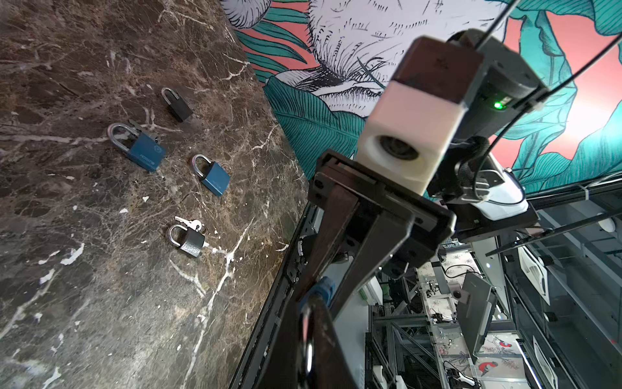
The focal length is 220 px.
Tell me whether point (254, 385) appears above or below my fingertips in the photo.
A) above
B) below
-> B
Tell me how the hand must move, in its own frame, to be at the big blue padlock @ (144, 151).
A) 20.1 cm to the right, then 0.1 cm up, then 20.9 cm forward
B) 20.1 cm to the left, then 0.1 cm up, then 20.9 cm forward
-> B
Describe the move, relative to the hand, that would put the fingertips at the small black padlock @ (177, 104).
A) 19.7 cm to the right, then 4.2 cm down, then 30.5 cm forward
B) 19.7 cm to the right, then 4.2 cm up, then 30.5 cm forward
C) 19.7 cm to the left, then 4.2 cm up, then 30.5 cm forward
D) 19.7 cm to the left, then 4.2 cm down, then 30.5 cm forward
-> C
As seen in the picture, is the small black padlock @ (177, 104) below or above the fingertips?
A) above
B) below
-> A
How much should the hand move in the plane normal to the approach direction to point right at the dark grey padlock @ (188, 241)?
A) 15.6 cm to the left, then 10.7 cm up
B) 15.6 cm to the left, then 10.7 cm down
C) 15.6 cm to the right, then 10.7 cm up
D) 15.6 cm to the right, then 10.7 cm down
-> B
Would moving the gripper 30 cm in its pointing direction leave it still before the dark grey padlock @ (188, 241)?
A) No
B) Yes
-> A
